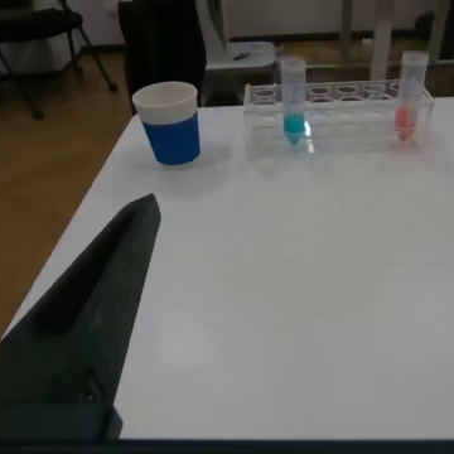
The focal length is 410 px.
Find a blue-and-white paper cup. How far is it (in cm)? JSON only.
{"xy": [163, 100], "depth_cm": 51.5}
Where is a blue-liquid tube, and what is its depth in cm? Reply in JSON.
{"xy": [291, 64], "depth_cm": 48.2}
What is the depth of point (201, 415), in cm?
29.0
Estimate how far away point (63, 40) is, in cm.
290.2
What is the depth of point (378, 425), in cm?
28.2
